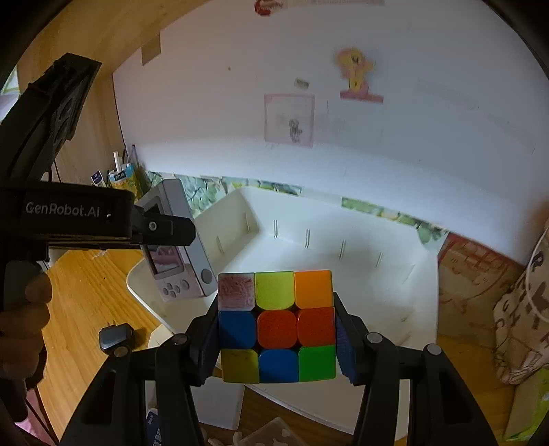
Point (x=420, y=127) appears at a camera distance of 0.168 m.
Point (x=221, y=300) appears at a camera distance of 0.093 m.
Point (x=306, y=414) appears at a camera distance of 0.102 m.
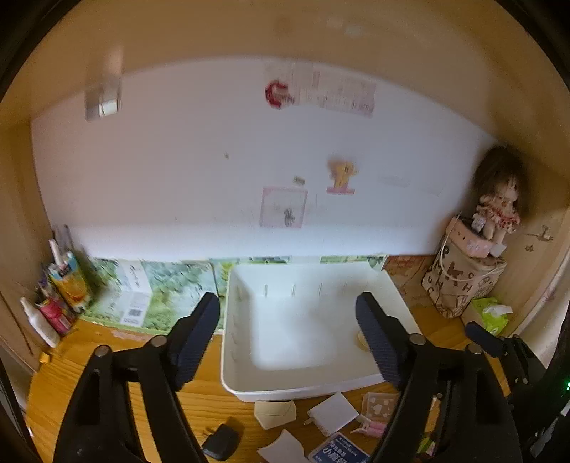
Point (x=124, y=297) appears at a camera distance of 0.395 m.
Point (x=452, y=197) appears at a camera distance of 0.390 m.
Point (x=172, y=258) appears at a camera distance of 0.383 m.
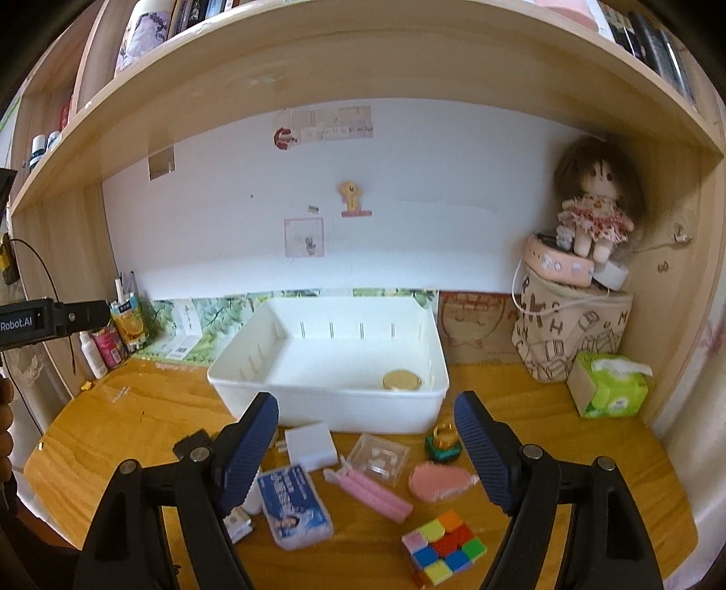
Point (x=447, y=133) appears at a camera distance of 0.364 m.
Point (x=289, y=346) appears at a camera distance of 0.537 m.
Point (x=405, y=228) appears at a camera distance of 0.450 m.
